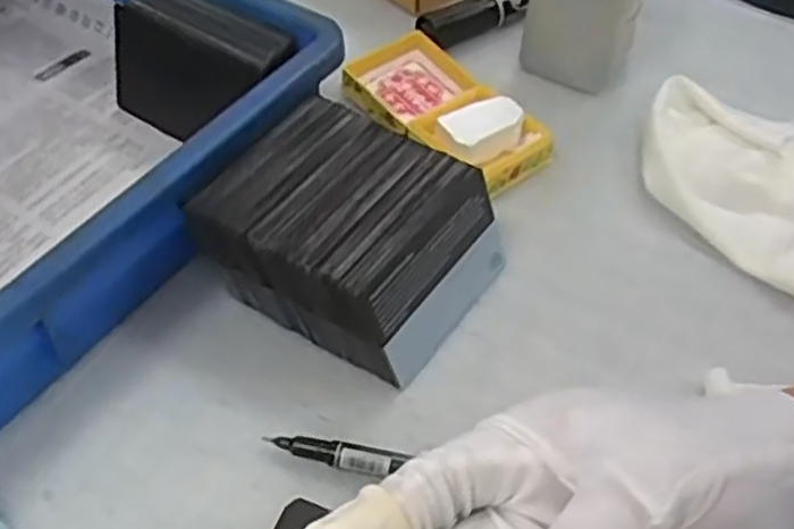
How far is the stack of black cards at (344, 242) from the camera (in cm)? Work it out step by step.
Endpoints: (229, 165), (476, 303)
True size: about 12.0 cm
Size in pixels = sqrt((476 - 229)^2 + (303 - 165)^2) = 283 px
Focal length: about 830 px
Depth = focal length * true size / size in pixels = 830 * 12.0 / 283 = 35.2 cm
